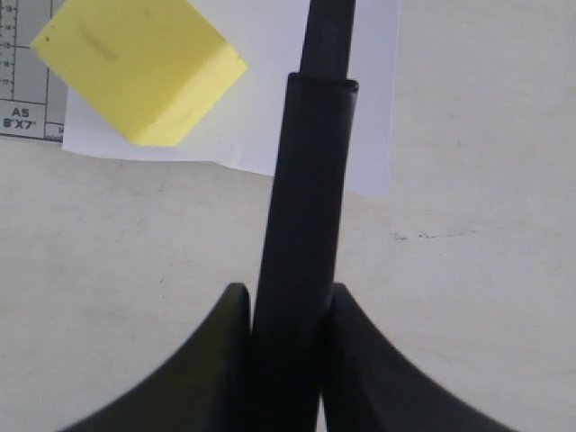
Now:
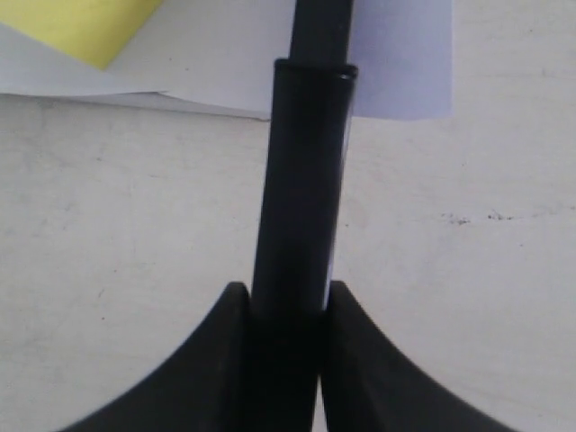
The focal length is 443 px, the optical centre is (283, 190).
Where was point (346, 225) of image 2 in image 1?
hidden
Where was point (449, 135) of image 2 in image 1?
[396, 182]
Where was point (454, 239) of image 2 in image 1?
[397, 249]
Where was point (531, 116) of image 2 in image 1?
[449, 172]
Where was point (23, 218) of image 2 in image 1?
[108, 229]
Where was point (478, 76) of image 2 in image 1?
[415, 144]
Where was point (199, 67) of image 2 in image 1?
[236, 147]
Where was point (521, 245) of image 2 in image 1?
[440, 254]
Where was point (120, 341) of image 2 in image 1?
[175, 312]
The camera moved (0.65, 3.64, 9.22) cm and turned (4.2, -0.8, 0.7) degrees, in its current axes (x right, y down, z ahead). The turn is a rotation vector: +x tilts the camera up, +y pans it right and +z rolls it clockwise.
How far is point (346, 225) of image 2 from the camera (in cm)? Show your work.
Same point in image 1: hidden, so can't triangulate
Depth ≈ 18.8 cm
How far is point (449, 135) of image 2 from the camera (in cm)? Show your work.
Same point in image 1: (396, 182)
Lens distortion: small
Without the rotation = (396, 182) rotated by (-4.2, 0.8, -0.7) degrees = (403, 213)
Parallax in y = 213 - 135 = 78 px
Pixels from centre = 213 - 190 = 23 px
Depth = (focal length · move down - pixels from centre · move ahead) / parallax = (443 · 3.64 - 23 · 9.22) / 78 = (1612.52 - 212.06) / 78 = 1400.46 / 78 = 18.0 cm
